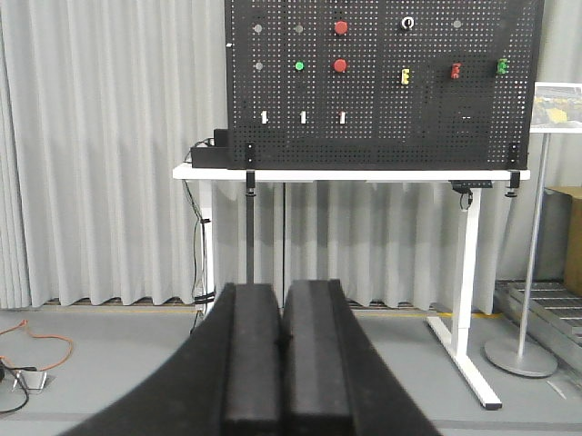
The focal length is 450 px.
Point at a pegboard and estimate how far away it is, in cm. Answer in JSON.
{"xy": [312, 117], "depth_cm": 144.6}
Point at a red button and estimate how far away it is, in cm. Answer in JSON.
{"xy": [340, 65], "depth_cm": 139.3}
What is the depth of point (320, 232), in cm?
226.1
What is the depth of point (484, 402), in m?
1.598
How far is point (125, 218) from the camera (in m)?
2.245
